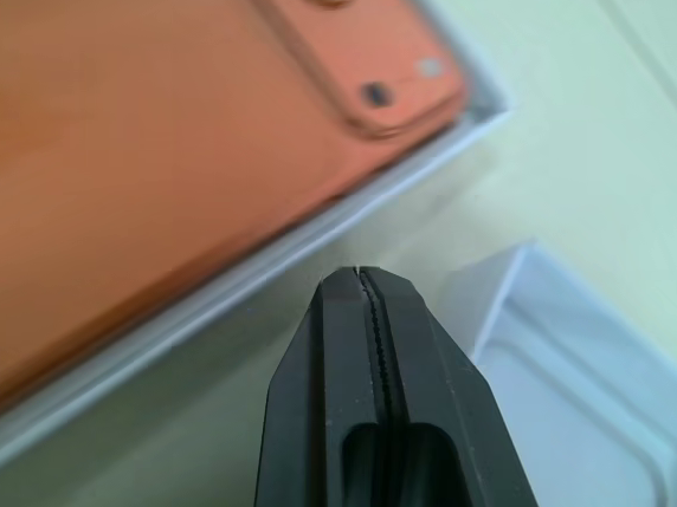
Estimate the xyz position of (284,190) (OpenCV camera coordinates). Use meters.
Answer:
(-0.011, -0.013, 0.096)

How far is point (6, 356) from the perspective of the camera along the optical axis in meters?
0.070

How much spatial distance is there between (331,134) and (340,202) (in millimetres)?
16

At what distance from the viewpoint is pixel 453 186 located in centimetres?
14.1

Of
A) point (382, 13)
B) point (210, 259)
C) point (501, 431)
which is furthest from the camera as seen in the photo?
point (382, 13)

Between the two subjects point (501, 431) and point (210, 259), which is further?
point (210, 259)

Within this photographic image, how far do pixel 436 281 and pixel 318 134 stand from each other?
0.170 ft

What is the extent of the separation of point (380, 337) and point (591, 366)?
9.7 cm

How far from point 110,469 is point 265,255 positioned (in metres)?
0.049

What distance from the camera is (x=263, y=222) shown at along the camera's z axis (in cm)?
9.2

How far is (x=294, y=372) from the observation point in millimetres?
67

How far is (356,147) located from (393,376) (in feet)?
0.198

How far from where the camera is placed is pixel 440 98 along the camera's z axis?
0.393 ft

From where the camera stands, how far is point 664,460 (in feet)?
0.475

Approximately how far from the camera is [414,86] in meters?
0.118

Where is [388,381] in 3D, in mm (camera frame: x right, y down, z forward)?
(7, 17, 65)

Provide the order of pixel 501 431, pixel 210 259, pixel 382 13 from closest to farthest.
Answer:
pixel 501 431
pixel 210 259
pixel 382 13

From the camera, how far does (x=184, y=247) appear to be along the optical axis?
84mm

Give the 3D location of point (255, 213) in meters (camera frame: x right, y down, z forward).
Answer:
(-0.016, -0.008, 0.091)

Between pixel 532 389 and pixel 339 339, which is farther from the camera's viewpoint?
pixel 532 389

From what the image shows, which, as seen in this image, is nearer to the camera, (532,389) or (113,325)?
(113,325)

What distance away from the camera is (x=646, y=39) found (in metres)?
0.225

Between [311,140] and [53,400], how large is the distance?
7.1 centimetres
